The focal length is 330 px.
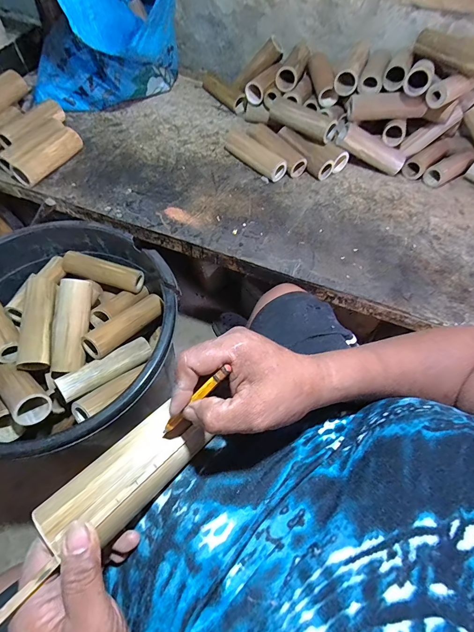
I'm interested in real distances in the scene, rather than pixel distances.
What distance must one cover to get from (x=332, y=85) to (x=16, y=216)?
3.524 feet

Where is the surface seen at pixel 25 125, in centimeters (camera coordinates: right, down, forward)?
(-53.7, -48.3, 82.7)

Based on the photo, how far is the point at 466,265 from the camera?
73.5 centimetres

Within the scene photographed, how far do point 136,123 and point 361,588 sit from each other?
3.574 feet

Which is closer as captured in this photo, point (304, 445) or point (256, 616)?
point (256, 616)

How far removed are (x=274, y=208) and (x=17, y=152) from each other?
60.6cm

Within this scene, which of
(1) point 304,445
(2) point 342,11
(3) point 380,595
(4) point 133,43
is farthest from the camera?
(2) point 342,11

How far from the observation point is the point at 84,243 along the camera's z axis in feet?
2.521

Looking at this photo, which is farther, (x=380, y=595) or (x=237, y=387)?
(x=237, y=387)

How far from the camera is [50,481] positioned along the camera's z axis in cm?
100.0

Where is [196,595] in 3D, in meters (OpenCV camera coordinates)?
(-0.028, 0.193, 0.224)

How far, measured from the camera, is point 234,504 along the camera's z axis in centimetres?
25.5

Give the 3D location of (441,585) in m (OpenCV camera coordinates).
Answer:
(0.105, 0.138, 0.167)

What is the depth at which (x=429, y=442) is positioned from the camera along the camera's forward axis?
9.21 inches

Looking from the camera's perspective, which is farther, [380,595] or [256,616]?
[256,616]

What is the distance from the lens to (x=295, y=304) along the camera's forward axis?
601 millimetres

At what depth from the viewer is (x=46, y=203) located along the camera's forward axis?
78.1cm

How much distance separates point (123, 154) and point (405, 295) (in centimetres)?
77.1

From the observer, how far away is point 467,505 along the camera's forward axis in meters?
0.190

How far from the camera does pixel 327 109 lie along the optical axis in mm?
864

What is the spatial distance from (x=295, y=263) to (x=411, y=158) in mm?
498

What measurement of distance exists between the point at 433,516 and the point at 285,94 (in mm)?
995

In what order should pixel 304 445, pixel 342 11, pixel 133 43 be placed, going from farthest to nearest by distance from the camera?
pixel 342 11, pixel 133 43, pixel 304 445
